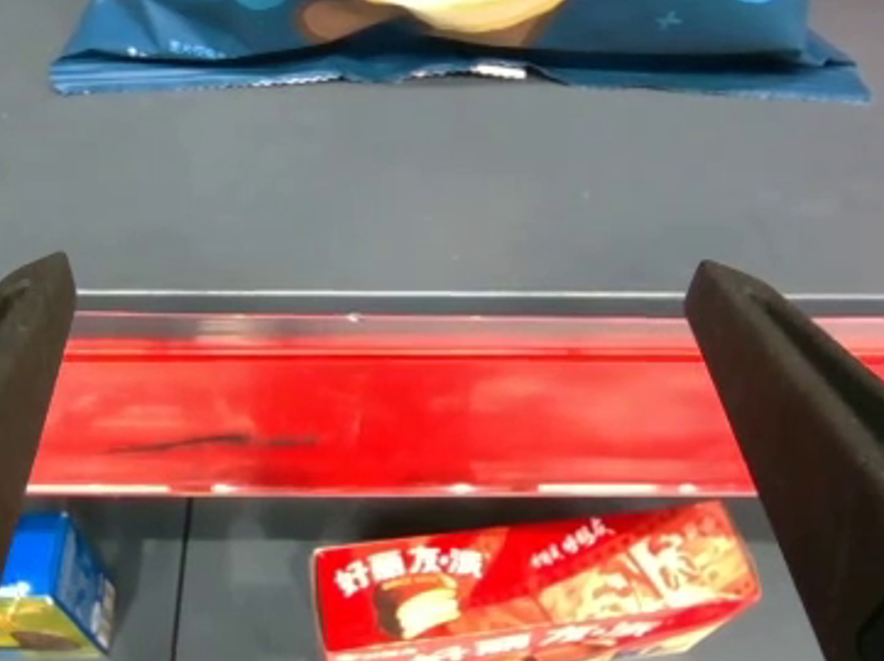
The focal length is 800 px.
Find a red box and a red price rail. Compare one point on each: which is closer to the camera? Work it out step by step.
Red box: at (461, 605), depth: about 42.9 cm
Red price rail: at (211, 405), depth: about 17.7 cm
Depths: 17.7 < 42.9
Answer: red price rail
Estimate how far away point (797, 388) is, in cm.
9.6
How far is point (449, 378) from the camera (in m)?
0.174
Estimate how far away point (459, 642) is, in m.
0.428
